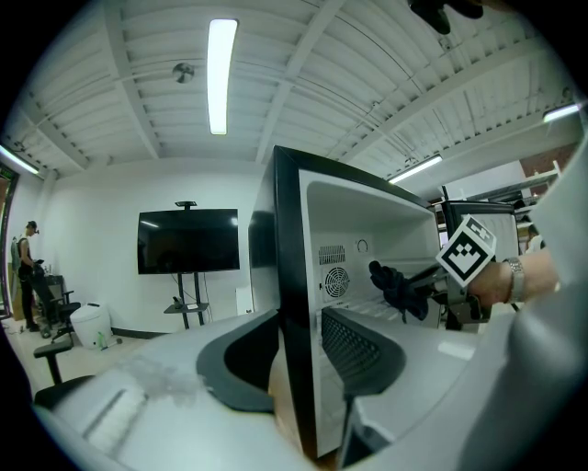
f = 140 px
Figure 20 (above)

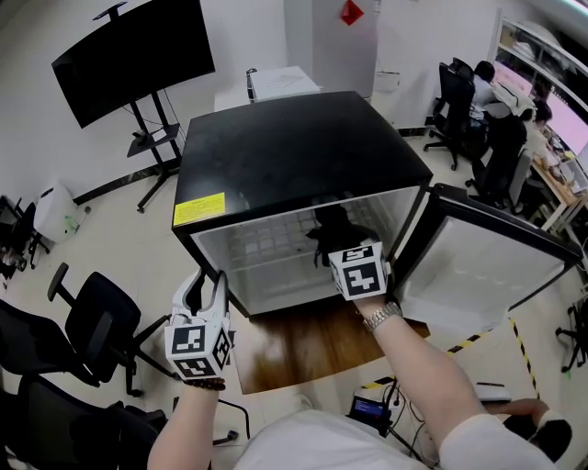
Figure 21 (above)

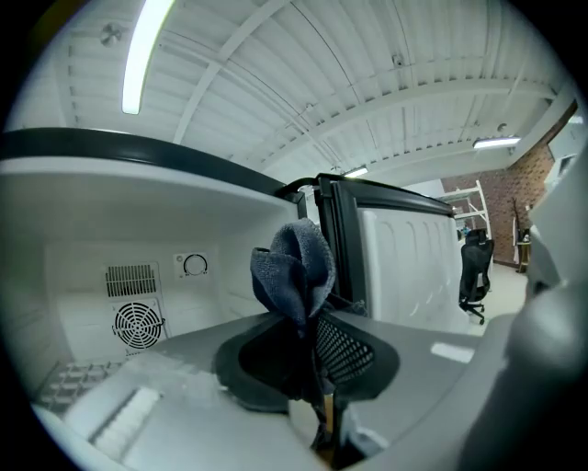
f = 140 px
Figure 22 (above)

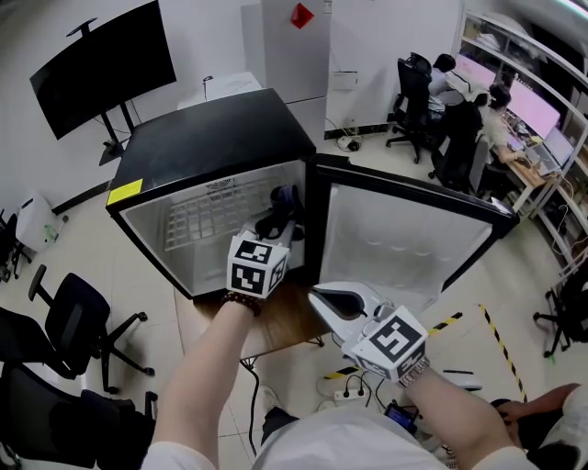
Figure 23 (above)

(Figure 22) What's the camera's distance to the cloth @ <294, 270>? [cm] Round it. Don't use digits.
ten centimetres
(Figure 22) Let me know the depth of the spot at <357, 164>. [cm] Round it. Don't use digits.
two hundred sixty-seven centimetres
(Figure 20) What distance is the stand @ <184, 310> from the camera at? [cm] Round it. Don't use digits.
one hundred fourteen centimetres
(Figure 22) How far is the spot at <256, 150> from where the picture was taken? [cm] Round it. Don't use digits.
two hundred seven centimetres
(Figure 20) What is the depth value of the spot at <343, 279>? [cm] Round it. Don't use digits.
thirty-six centimetres
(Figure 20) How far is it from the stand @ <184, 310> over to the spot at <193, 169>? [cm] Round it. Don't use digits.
two hundred two centimetres
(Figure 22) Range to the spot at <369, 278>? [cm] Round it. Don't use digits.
thirteen centimetres
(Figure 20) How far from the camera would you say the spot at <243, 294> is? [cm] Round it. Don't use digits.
one hundred fifty-two centimetres
